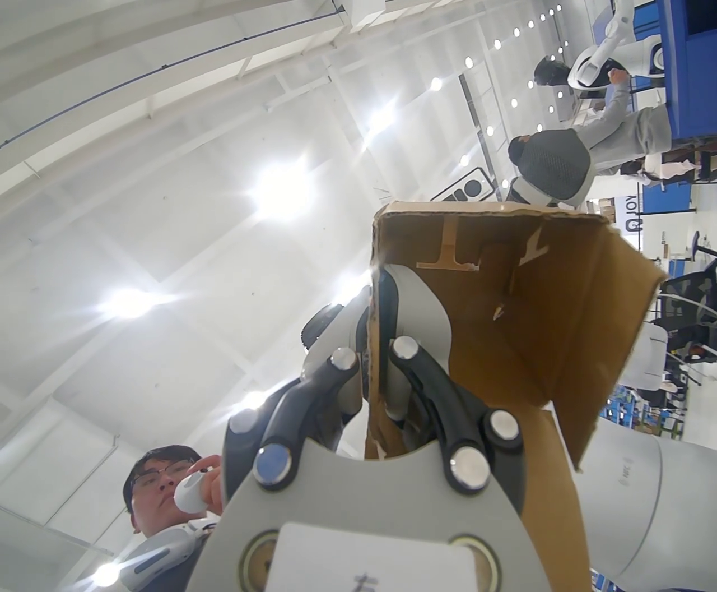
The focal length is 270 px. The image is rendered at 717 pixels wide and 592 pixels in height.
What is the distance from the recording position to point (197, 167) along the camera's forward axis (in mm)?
3211

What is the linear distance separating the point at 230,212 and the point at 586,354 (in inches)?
156.56

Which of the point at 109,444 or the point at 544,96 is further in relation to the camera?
the point at 544,96

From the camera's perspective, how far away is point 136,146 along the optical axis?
287.1 centimetres

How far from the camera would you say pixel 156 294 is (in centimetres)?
308.7

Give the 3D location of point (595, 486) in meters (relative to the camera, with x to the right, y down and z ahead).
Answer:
(0.290, 0.274, 0.335)

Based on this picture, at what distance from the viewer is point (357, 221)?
4366 millimetres

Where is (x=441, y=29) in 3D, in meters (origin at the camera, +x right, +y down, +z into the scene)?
(1.211, -4.654, 4.837)

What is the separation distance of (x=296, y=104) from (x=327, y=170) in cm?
100.7

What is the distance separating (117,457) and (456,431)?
494.2 centimetres

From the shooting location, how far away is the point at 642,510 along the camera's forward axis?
0.30 meters

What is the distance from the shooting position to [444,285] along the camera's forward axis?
20.0 cm

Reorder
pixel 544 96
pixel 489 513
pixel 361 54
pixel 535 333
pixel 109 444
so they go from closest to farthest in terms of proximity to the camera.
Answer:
pixel 489 513 → pixel 535 333 → pixel 109 444 → pixel 361 54 → pixel 544 96

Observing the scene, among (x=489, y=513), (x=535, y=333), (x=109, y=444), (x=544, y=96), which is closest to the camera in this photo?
(x=489, y=513)

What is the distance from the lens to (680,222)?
339.8 cm

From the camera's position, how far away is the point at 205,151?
10.631 feet

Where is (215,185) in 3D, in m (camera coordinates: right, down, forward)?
(-2.042, -1.215, 3.335)

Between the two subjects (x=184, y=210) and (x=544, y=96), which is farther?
(x=544, y=96)

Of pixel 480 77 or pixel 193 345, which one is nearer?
pixel 193 345

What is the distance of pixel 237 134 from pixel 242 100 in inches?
18.10

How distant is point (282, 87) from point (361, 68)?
4.618 feet

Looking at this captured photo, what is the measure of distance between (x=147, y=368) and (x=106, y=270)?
126.6cm

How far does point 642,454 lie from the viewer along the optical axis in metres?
0.35
